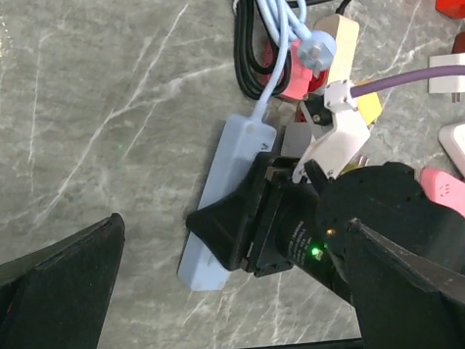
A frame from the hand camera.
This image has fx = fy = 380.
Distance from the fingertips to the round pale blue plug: 26.3 cm.
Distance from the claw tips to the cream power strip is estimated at 33.3 cm.
